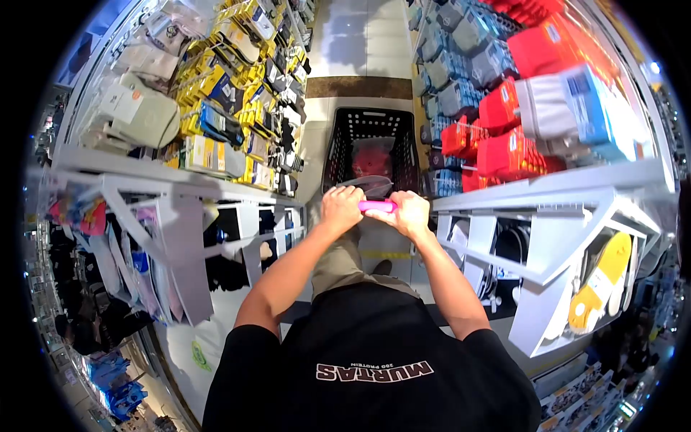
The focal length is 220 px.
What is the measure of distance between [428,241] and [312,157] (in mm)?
1270

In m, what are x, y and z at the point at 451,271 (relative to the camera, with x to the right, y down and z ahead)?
(0.193, 0.086, 0.429)

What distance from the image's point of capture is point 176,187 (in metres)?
0.333

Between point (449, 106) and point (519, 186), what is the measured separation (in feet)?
2.128

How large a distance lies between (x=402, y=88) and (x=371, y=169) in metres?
0.859

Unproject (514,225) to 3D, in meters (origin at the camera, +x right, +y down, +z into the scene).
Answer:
(0.522, -0.019, 0.611)

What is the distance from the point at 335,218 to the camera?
46.6cm

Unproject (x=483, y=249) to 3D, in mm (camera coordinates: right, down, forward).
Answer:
(355, 54, 559)

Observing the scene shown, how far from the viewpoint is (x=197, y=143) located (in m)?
0.405

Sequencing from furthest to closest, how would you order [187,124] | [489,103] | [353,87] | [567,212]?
[353,87], [489,103], [187,124], [567,212]

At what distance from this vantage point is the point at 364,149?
1281mm

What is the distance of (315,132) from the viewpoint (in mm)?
1500

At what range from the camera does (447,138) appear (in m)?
0.802

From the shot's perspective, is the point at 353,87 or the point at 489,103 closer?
the point at 489,103

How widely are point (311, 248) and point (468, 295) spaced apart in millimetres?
336

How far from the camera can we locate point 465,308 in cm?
38.5

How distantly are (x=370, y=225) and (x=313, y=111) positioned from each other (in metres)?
0.992

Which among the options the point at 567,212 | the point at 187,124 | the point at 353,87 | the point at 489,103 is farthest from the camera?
the point at 353,87

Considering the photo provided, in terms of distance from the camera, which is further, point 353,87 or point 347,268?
point 353,87

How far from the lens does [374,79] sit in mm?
1438

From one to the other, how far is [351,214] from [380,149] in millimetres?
925

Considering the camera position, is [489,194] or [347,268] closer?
[489,194]

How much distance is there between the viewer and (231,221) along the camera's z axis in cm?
62.1
